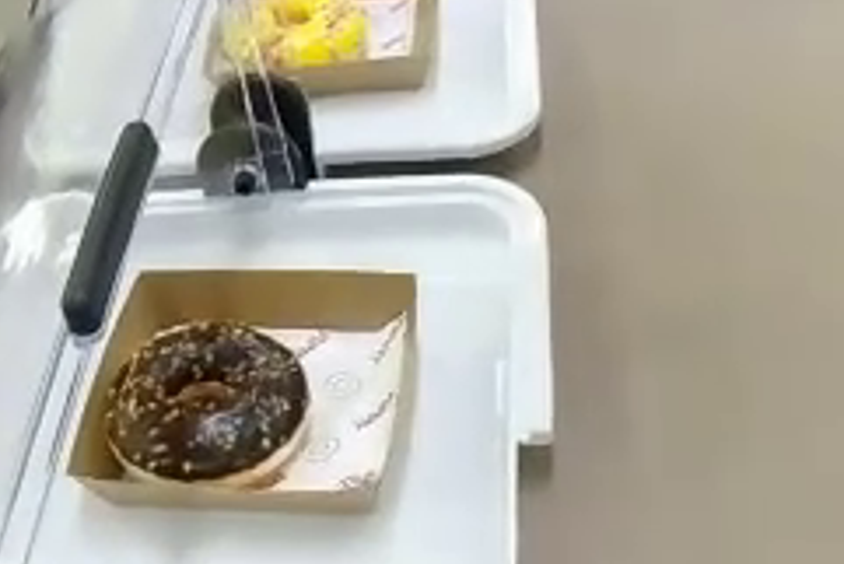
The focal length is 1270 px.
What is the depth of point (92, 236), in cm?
38.6
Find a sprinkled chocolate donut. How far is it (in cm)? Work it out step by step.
Pixel: (211, 397)
Endpoints: (110, 402), (306, 402)
Span in pixels = 306 - 110 = 196 px
Actual span ≈ 9.0 cm
Distance from the camera = focal length × actual span / span in pixels = 1270 × 9.0 / 196 = 58.3 cm
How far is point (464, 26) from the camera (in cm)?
79.5
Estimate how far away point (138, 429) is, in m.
0.561
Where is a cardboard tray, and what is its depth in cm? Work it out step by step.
Pixel: (281, 299)
Endpoints: (93, 381), (408, 396)
Span in pixels = √((408 - 93)² + (396 - 381)²) = 315 px
Actual span ≈ 14.7 cm
Distance from the camera = focal length × actual span / span in pixels = 1270 × 14.7 / 315 = 59.3 cm
